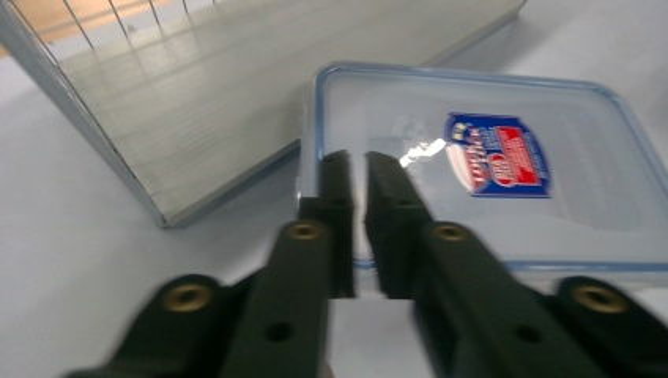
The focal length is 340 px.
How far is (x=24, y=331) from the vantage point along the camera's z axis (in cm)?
17.1

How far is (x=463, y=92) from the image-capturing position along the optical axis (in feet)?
0.64

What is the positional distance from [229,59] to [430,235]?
241 millimetres

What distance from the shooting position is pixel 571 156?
181 mm

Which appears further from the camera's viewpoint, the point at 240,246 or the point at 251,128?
the point at 251,128

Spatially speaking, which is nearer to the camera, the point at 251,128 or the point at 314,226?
the point at 314,226

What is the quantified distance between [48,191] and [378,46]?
261 millimetres

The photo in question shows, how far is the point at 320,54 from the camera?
0.28 metres

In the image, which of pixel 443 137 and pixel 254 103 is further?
pixel 254 103

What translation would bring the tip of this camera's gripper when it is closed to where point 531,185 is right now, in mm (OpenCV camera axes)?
(94, 3, 63)

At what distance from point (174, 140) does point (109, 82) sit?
7.2 centimetres

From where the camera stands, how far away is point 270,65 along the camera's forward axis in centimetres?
26.6

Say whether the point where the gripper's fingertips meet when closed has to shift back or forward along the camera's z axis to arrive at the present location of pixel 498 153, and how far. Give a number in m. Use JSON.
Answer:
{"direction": "forward", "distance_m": 0.070}

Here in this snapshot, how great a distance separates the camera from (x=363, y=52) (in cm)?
28.6

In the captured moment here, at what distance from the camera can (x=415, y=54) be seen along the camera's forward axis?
0.959 feet

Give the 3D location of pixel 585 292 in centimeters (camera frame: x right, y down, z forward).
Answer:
(4.5, 1.9, 6.1)

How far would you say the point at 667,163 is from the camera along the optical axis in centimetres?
28.8

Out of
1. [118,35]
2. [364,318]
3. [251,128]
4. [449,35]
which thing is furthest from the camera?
[449,35]

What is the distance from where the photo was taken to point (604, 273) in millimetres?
148

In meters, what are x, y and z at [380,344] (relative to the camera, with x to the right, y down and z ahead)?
(0.026, 0.087, 0.191)

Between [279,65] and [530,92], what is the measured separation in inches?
6.94

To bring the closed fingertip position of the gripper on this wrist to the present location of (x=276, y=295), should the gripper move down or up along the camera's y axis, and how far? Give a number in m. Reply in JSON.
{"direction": "down", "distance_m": 0.023}

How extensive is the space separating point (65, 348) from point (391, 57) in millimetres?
289

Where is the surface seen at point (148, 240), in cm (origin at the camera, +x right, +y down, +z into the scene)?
(-11.0, 3.0, 20.2)

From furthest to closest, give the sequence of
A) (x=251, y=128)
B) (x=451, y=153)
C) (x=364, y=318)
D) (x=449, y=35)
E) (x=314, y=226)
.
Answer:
(x=449, y=35)
(x=251, y=128)
(x=364, y=318)
(x=451, y=153)
(x=314, y=226)

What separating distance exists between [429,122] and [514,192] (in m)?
0.06

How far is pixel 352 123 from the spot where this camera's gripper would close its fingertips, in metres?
0.08
